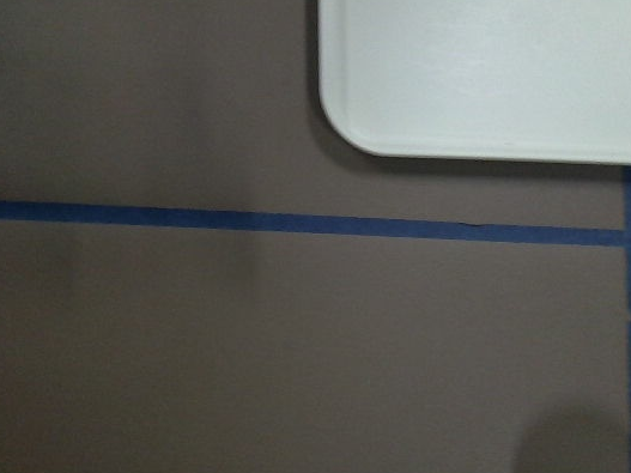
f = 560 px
How far does the point at x=630, y=254 lie from the point of view of this shot? -> Along the camera's viewing axis, the point at x=630, y=254 is 31.7 cm out.
What's the depth of the point at x=181, y=206 in this frame? -> Seen from the camera, the point at x=181, y=206 lies at a depth of 29.7 cm.
How far does the point at x=480, y=373 lie from the point of view of this shot? -> The distance between the lens and the point at x=480, y=373 is 30.4 cm.
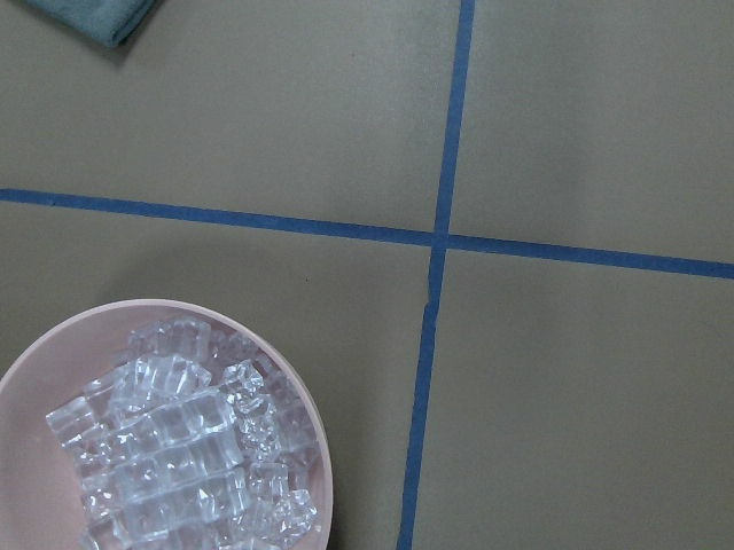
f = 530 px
How far does the point at x=86, y=114 lie from the point of view of this shot? -> Along the camera's viewing axis, the point at x=86, y=114 is 39.9 cm out.
What's the depth of the point at x=71, y=521 in this frame? -> Seen from the camera, the point at x=71, y=521 lies at a depth of 33.5 cm.
How far does the point at x=629, y=61 lie from the point of view of this shot? -> The distance between the lens and the point at x=629, y=61 is 36.3 cm.
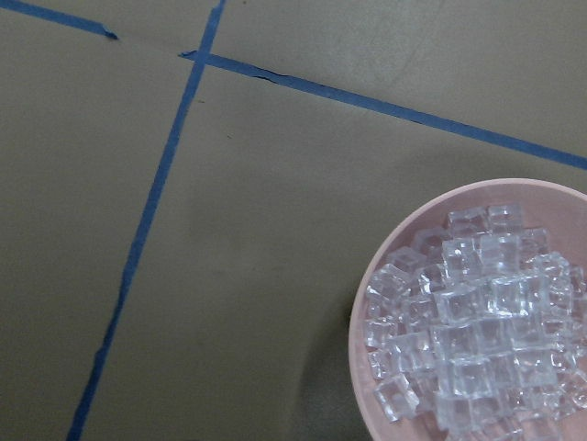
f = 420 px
How far does the point at x=551, y=144 lie from the point of view of this shot? -> Along the camera's viewing axis, the point at x=551, y=144 is 36.2 cm out.
What's the depth of the point at x=482, y=102 in this frame? -> Seen from the camera, the point at x=482, y=102 lies at a depth of 36.4 cm.
How far does the point at x=384, y=62 lie from the point of view of this shot? -> The distance between the lens and the point at x=384, y=62 is 36.6 cm.
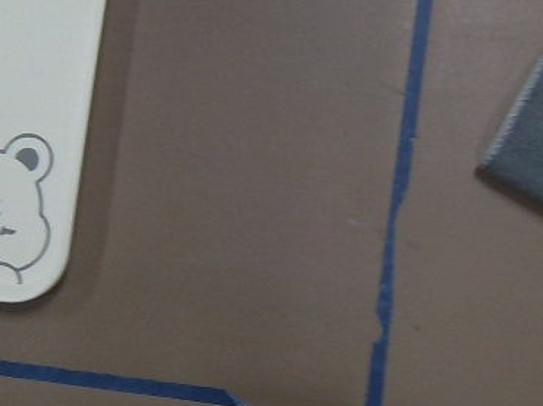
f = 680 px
How far does the point at x=407, y=204 lie from the point of view of this shot? -> Along the camera's viewing axis, the point at x=407, y=204 is 42.3 cm out.
What's the depth of the point at x=294, y=368 in this frame? -> Seen from the camera, the point at x=294, y=368 lies at a depth of 41.2 cm.
How far does the point at x=455, y=113 lie from the point of view of this shot? -> The distance between the lens and the point at x=455, y=113 is 43.1 cm.
